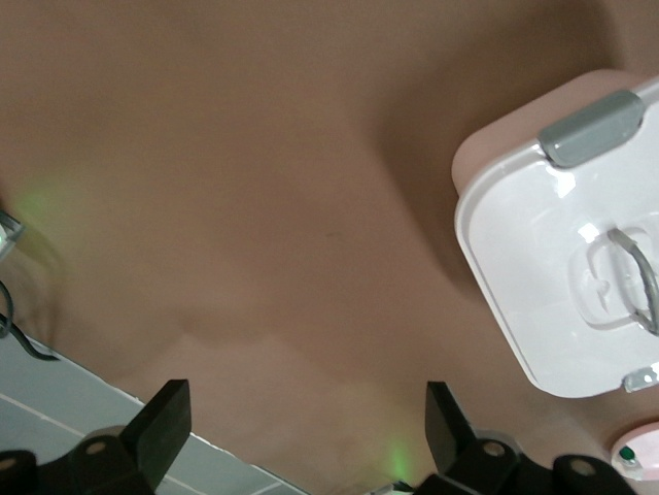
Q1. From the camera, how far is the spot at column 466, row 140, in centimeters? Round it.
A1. 43 cm.

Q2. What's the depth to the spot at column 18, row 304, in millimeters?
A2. Roughly 607 mm from the viewpoint.

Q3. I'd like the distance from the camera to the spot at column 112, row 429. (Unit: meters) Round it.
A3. It's 0.15 m away.

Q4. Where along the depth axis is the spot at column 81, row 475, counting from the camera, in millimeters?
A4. About 95 mm.

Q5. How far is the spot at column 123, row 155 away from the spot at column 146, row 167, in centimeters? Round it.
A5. 3 cm

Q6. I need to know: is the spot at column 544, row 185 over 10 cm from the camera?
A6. yes

